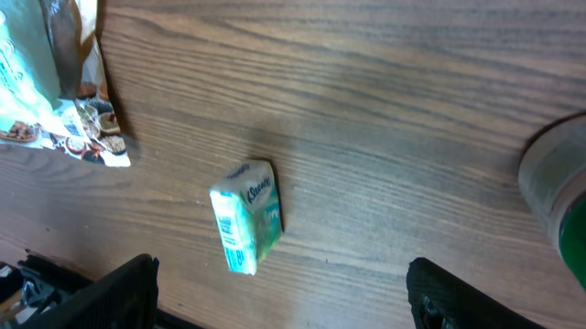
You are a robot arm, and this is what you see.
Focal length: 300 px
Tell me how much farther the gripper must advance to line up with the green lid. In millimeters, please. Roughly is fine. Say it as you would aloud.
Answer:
Twenty-five millimetres
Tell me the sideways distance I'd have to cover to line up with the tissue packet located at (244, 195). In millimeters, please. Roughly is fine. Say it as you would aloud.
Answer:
Left: thirty-one millimetres
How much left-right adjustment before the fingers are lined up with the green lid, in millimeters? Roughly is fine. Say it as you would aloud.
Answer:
Right: one hundred fourteen millimetres
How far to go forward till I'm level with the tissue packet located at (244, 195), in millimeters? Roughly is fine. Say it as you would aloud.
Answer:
One hundred one millimetres
